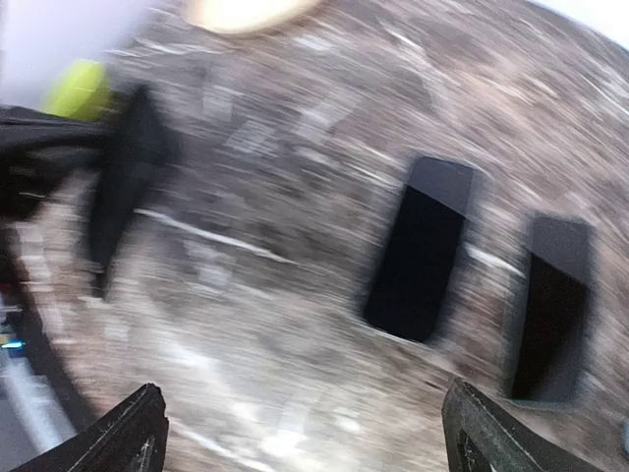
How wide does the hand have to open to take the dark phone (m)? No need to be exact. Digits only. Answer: 0.06
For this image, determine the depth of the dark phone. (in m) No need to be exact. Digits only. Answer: 0.24
